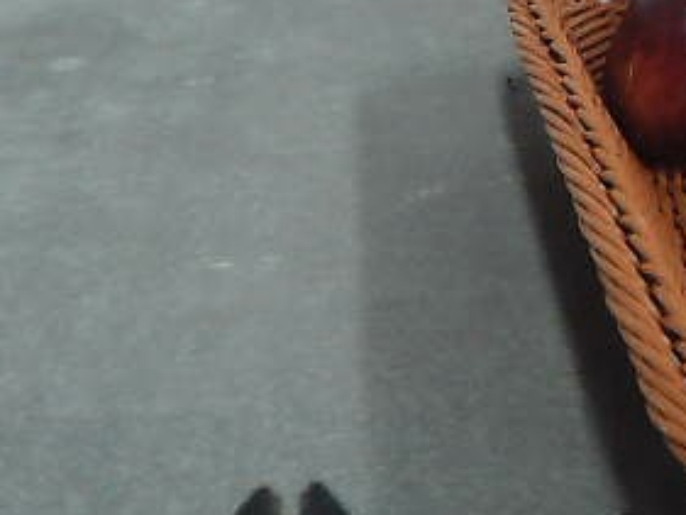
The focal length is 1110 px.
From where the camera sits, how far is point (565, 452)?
0.941 feet

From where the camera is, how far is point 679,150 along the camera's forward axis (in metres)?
0.369

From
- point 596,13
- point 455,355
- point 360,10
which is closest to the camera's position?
point 455,355

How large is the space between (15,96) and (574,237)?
0.274m

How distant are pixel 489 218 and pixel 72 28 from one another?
0.301 meters

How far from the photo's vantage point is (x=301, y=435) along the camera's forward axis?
29.9cm

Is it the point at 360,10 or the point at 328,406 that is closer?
the point at 328,406

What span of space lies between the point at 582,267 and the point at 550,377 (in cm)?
5.4

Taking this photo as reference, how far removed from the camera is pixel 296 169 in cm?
42.4

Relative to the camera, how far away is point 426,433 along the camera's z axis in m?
0.297

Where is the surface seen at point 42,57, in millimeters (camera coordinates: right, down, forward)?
(-149, -100, 546)

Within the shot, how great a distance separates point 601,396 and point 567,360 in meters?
0.017

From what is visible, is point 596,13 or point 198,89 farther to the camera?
point 198,89

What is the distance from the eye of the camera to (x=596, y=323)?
330mm

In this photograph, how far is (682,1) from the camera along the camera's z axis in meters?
0.354

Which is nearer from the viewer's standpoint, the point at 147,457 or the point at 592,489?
the point at 592,489

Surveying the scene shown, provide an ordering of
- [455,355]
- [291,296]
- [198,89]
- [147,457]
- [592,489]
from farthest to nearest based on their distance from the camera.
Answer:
1. [198,89]
2. [291,296]
3. [455,355]
4. [147,457]
5. [592,489]

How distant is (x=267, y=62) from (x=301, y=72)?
0.92 inches

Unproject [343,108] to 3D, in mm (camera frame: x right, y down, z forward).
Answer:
(0, -62, 463)

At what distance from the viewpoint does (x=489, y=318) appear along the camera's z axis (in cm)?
33.6

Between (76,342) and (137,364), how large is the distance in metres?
0.025

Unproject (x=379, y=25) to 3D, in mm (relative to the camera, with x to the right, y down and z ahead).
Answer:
(18, -113, 542)

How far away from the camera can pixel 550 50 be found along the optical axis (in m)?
0.359
